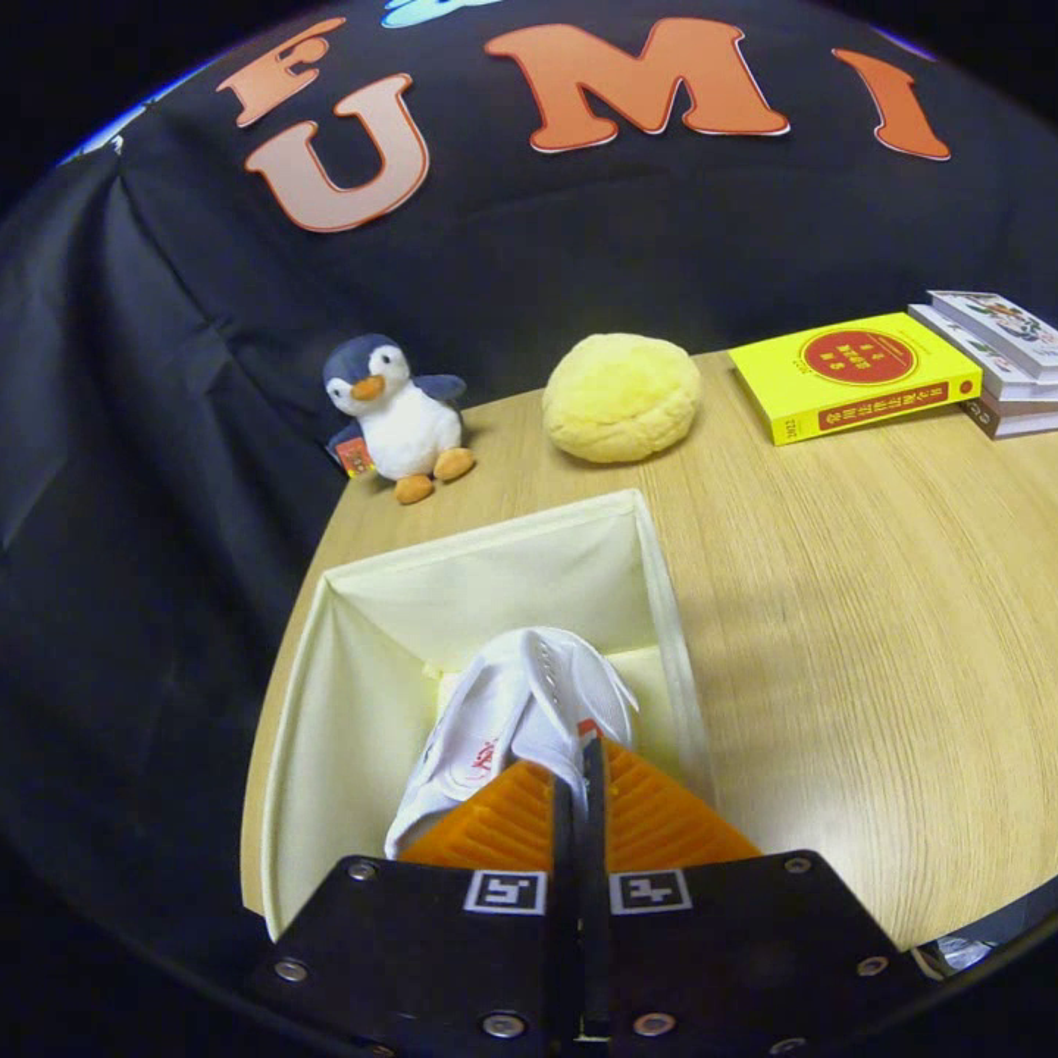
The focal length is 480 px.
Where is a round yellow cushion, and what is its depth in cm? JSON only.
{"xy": [622, 397], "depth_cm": 41.9}
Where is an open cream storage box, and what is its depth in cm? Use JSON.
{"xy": [326, 691], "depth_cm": 22.4}
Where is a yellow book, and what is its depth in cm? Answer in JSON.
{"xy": [853, 375], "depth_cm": 41.4}
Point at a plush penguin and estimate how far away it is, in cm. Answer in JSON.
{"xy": [396, 416], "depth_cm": 50.5}
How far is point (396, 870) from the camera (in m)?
0.065
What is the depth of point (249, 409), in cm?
73.0
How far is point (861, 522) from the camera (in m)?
0.360
